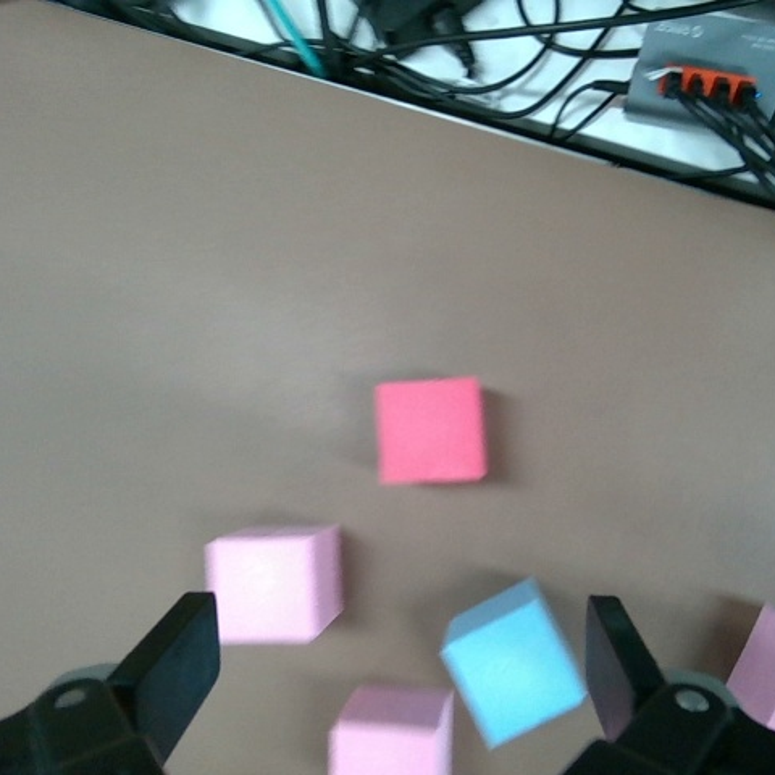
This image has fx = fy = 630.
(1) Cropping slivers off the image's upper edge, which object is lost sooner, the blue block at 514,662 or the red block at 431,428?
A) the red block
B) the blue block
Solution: A) the red block
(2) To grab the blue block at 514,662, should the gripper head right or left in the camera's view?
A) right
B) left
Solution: A) right
